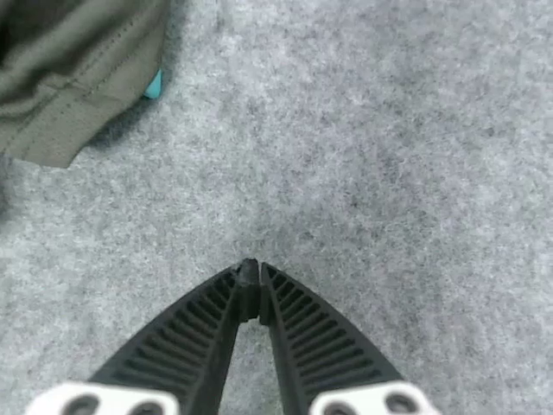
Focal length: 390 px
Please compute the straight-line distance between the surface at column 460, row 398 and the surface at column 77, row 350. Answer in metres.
0.153
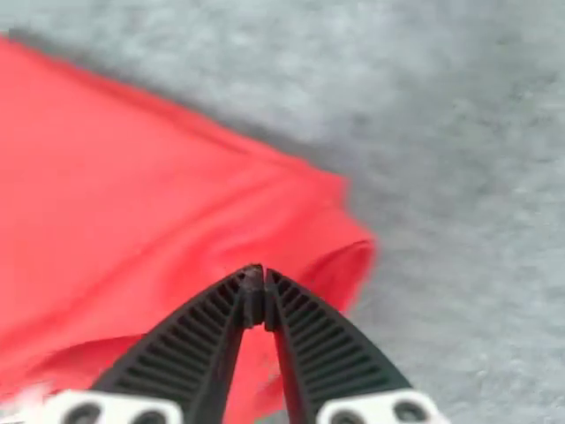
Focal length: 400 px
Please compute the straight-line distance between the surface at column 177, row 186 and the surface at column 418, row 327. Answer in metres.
0.155
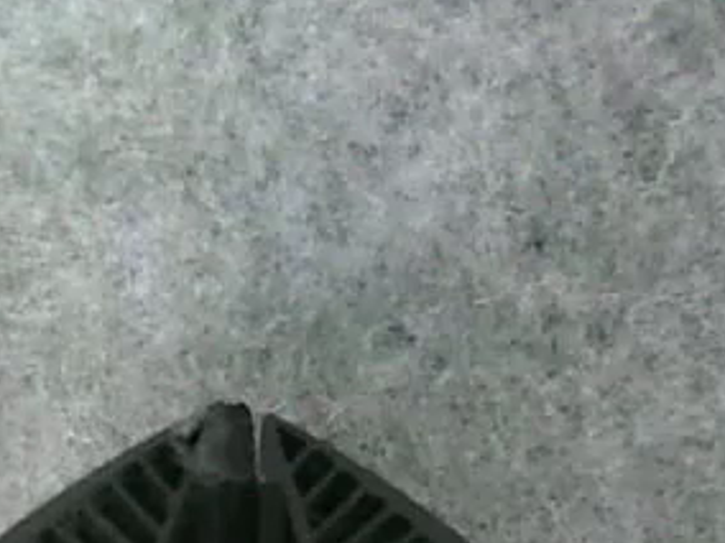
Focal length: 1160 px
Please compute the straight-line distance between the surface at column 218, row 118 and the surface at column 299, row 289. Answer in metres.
0.026
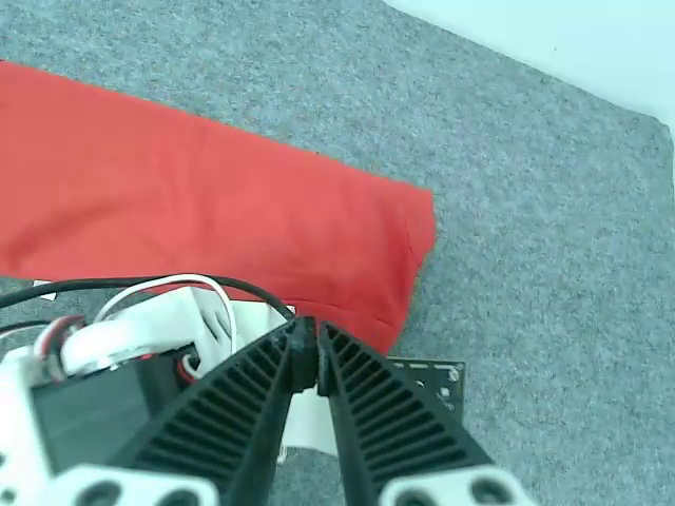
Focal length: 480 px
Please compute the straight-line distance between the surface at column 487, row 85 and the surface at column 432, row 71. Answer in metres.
0.065
